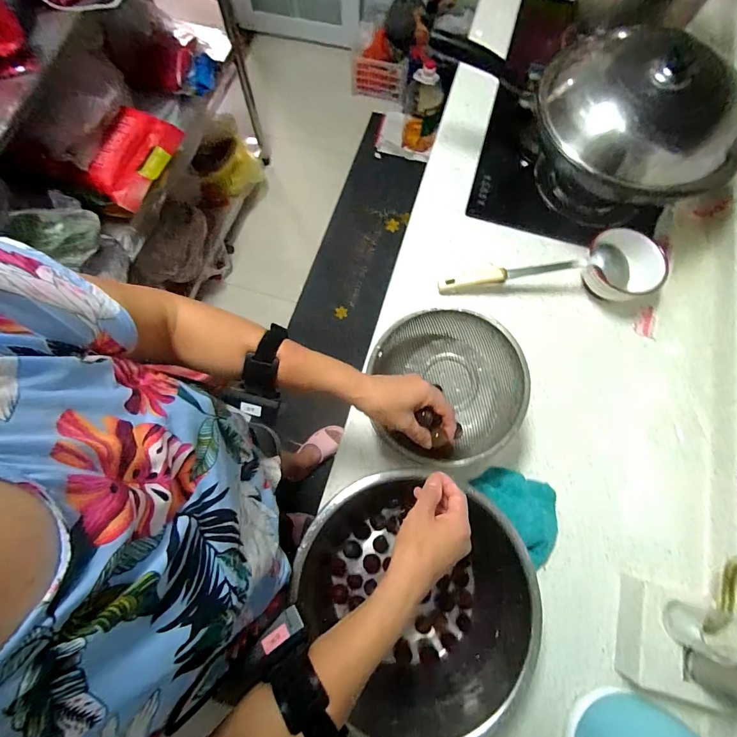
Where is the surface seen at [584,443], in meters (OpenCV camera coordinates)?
(0.362, 0.126, 0.650)

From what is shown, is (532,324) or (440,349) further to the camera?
(532,324)

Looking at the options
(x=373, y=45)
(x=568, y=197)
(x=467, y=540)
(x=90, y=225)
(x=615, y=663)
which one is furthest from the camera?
(x=373, y=45)

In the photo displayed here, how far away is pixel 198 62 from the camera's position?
118.3 cm

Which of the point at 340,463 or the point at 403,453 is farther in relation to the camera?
the point at 340,463

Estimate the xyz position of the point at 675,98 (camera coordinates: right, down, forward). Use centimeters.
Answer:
(46.5, -40.9, 58.8)

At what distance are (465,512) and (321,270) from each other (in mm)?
1486

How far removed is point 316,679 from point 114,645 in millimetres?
169

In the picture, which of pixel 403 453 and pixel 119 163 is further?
pixel 119 163

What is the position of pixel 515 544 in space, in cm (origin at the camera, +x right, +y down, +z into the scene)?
(17.9, 21.5, 47.3)

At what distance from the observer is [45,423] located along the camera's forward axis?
0.228 metres

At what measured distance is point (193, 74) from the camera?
1.185 m

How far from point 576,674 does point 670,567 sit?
223 mm

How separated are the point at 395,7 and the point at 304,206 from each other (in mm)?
1095

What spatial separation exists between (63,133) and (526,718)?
1363 millimetres

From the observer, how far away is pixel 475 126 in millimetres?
836

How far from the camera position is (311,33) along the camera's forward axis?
2.063 meters

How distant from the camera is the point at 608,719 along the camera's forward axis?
1.601 ft

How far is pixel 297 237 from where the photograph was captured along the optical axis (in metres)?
1.823

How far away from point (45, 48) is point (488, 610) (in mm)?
1283

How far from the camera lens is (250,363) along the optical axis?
0.407 metres

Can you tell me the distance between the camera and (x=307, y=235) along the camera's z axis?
1.813 metres

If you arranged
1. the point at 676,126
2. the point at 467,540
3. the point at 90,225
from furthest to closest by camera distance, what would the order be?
the point at 90,225, the point at 676,126, the point at 467,540
